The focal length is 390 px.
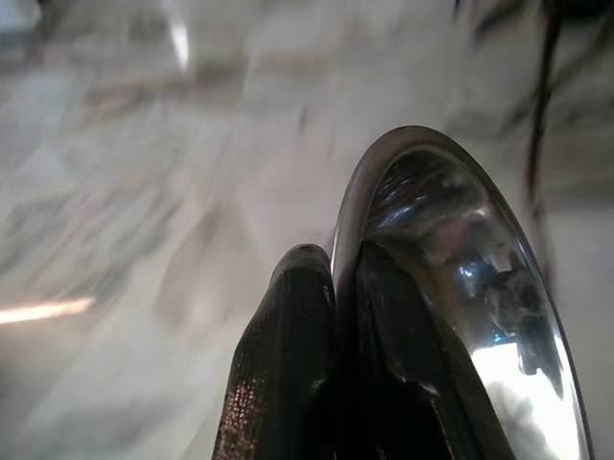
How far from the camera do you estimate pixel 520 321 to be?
19.4cm

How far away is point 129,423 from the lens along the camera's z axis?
79.3cm

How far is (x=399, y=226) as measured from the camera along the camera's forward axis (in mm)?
166

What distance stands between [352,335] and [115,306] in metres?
0.965

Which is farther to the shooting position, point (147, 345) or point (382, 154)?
point (147, 345)

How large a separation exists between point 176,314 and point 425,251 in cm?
80.5

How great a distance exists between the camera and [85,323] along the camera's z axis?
0.891m

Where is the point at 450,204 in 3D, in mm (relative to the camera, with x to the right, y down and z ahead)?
(63, -12, 175)

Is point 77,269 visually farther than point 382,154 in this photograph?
Yes

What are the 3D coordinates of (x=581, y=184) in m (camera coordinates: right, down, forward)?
(0.712, -0.121, 1.013)

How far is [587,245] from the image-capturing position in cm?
89.7

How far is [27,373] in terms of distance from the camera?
85.4 centimetres

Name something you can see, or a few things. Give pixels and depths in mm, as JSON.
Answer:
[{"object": "shiny steel bowl", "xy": [460, 316], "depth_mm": 193}]

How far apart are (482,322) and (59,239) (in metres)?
1.147

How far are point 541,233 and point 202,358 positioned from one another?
2.736 ft

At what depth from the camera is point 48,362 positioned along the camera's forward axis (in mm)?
859

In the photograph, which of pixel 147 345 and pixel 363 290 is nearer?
pixel 363 290

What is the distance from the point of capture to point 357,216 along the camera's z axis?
0.092 meters
